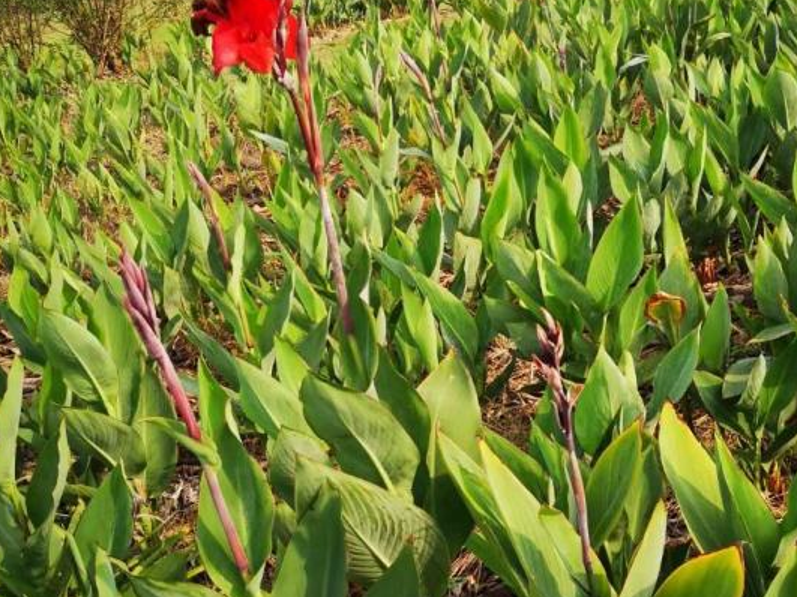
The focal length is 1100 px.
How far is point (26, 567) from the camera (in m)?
1.367
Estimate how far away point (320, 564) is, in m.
1.096
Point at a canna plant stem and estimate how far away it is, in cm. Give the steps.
Pixel: (174, 390)
Endpoints: (120, 249), (248, 579)
Size in the image = √((248 − 120)² + (579 − 249)²) = 354 px
True size ≈ 35.7 cm
Distance from the camera = focal length × true size / size in the image = 1100 × 35.7 / 354 = 110.9 cm
